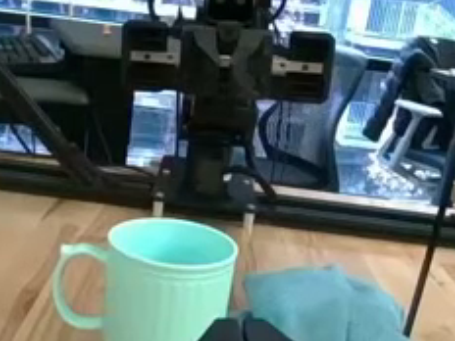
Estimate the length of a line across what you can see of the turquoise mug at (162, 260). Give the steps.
Actual span ≈ 10.1 cm
Opposite edges: (98, 328), (199, 223)
Apparent span = √((199 − 98)² + (328 − 223)²) = 146 px
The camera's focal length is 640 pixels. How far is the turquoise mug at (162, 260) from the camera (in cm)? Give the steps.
Distance = focal length × actual span / apparent span = 640 × 10.1 / 146 = 44.3 cm
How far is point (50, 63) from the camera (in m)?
1.204
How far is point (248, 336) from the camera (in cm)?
9.7
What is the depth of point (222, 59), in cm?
55.8
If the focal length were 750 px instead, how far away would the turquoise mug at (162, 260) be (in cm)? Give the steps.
Distance = focal length × actual span / apparent span = 750 × 10.1 / 146 = 51.9 cm
